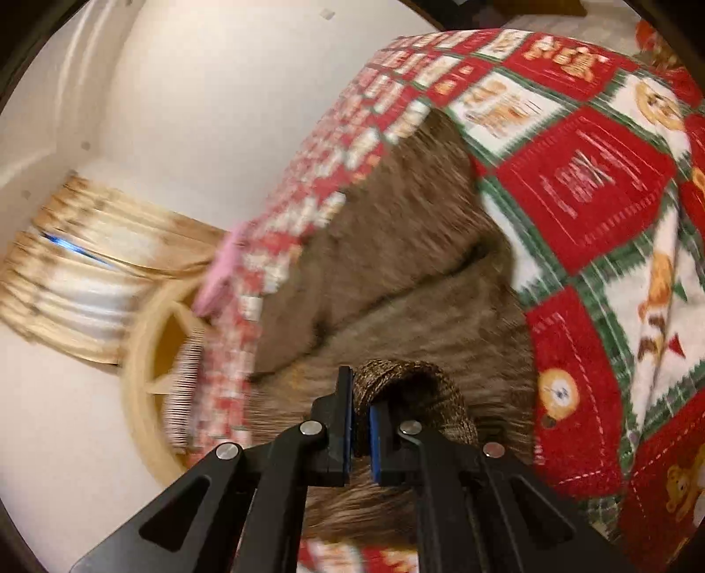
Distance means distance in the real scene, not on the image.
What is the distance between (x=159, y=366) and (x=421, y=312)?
1.71 metres

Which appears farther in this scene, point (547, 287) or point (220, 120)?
point (220, 120)

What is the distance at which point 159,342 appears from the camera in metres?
1.37

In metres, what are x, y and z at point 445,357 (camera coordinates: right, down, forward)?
(0.049, 0.030, 0.140)

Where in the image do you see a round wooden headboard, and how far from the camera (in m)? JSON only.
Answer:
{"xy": [154, 379], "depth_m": 1.233}

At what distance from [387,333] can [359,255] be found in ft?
0.33

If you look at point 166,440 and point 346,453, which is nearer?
point 346,453

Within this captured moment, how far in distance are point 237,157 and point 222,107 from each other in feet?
1.54

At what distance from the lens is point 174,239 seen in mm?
1752

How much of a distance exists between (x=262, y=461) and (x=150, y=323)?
1844 mm

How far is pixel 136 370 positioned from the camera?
46.74 inches

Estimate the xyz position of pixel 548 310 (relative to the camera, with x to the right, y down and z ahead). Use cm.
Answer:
(8.9, 0.3, 10.2)

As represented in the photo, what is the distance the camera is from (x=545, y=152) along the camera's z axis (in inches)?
4.59

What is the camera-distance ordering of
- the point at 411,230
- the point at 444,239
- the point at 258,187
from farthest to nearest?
the point at 258,187, the point at 411,230, the point at 444,239

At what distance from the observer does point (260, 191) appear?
205.4 centimetres

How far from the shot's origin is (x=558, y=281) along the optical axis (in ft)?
0.33

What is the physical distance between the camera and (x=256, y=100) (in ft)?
5.04

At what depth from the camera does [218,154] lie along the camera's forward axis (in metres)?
1.76
